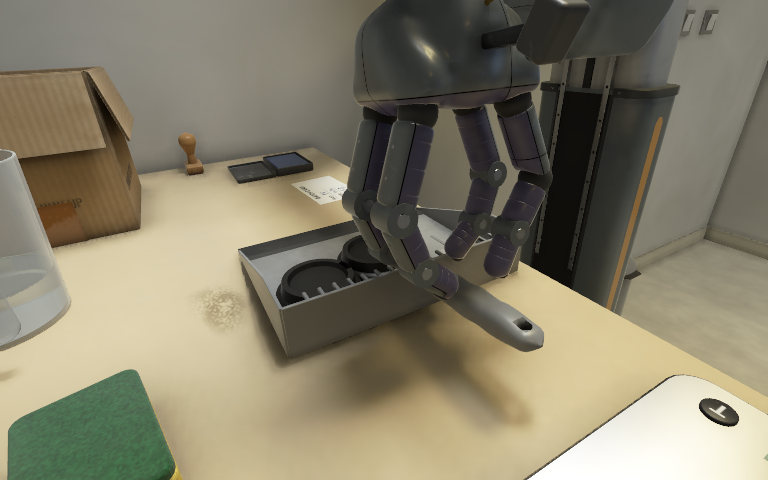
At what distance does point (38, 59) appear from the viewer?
650 mm

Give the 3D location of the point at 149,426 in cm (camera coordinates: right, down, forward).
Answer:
(-13.0, 10.3, 21.4)

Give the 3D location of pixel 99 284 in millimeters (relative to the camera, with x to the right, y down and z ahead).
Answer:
(-301, 47, 410)

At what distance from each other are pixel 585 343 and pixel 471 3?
0.255 meters

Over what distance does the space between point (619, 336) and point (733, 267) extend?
238.3cm

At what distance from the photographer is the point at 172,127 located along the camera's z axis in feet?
2.564

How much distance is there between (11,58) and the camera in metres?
0.634

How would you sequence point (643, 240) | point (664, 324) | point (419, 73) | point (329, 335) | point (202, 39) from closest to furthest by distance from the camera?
point (419, 73) → point (329, 335) → point (202, 39) → point (664, 324) → point (643, 240)

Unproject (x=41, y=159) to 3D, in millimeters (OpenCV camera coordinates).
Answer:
(-402, -94, 454)

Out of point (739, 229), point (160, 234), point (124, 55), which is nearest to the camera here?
point (160, 234)

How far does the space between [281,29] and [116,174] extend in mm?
493

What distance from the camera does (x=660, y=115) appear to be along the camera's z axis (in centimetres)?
69.6

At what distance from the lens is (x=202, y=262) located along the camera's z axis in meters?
0.444

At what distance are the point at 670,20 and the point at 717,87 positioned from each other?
5.176 ft

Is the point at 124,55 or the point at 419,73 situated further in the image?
the point at 124,55

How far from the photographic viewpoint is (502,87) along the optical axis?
222 mm

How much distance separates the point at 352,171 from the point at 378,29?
86 mm

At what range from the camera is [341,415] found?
0.253 m

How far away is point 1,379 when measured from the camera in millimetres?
293

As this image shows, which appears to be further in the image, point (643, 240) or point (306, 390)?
point (643, 240)

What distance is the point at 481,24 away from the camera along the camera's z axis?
0.198 m

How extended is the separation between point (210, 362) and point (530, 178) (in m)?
0.275

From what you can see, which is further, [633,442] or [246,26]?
[246,26]
